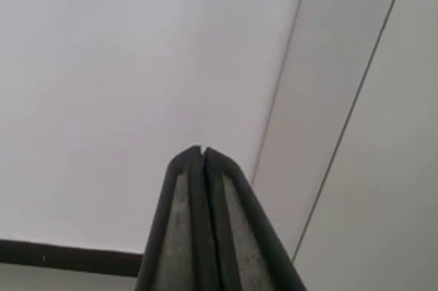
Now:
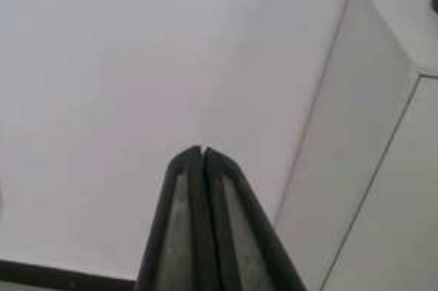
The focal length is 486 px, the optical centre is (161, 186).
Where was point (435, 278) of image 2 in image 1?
[423, 210]
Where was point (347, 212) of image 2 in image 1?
[330, 141]
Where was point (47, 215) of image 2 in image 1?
[12, 184]
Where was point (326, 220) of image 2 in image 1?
[307, 157]
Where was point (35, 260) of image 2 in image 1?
[3, 234]
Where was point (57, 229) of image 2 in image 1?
[25, 198]
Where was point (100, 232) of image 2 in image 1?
[71, 199]
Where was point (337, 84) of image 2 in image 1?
[312, 16]
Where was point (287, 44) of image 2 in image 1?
out of view
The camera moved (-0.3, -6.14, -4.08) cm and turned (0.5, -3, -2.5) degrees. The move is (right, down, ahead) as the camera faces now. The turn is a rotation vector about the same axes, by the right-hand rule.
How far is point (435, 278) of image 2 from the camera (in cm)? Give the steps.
Same point in image 1: (423, 210)
Lens distortion: too large to triangulate
Estimated depth ~ 55.0 cm
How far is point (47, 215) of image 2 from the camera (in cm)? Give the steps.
Same point in image 1: (12, 184)
Lens distortion: small
With the camera's turn undone = (12, 184) rotated by (-0.5, 3, 2.5) degrees = (40, 182)
Parallax in y = 182 - 215 = -33 px
Pixels from centre = 182 - 186 = -4 px
Depth = (focal length * move down - pixels from centre * move ahead) / parallax = (486 * (-6.14) - (-4) * (-4.08)) / (-33) = (-2984.04 - 16.32) / (-33) = -3000.36 / (-33) = 90.9 cm
